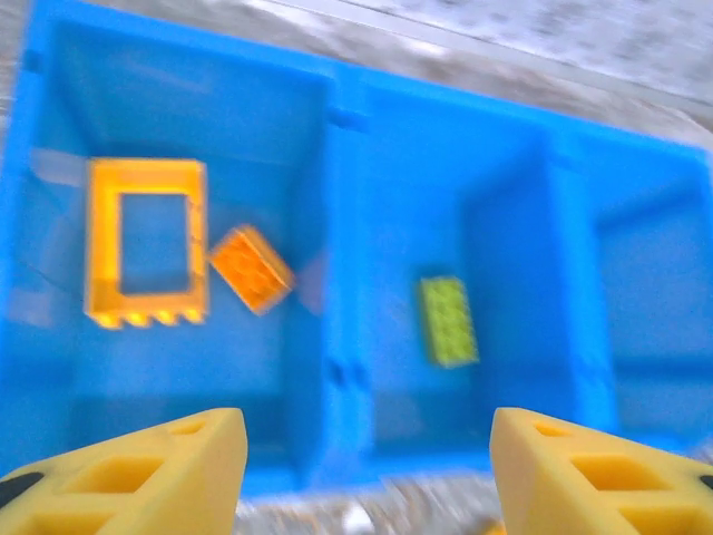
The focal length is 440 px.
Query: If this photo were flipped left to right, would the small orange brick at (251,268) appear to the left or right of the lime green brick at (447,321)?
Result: right
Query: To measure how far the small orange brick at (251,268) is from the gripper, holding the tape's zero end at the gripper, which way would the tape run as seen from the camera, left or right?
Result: left
